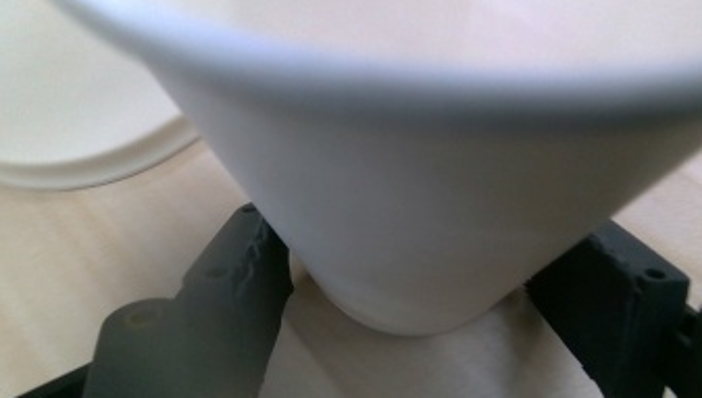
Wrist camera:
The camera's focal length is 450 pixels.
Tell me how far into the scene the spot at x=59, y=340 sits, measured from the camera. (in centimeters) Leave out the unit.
11.2
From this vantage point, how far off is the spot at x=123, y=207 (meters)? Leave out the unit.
0.127
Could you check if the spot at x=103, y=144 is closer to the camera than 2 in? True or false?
False.
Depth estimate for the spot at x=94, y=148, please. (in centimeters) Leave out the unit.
12.7
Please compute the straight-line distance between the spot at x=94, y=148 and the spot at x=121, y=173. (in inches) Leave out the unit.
0.4
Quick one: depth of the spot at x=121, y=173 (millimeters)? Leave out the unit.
130
